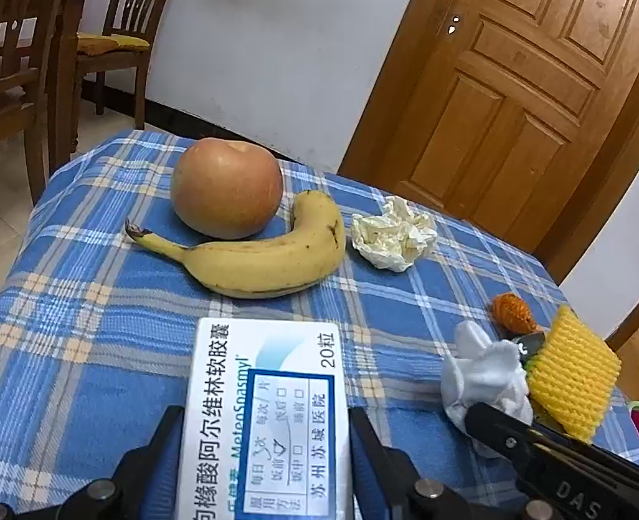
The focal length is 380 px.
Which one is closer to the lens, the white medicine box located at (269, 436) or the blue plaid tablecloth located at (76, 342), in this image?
white medicine box
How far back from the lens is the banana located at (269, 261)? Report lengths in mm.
200
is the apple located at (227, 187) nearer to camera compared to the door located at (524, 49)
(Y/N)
Y
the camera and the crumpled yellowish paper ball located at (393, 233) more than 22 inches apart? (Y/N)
N
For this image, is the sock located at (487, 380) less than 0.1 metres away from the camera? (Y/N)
N
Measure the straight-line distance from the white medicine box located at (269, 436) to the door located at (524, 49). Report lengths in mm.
1649
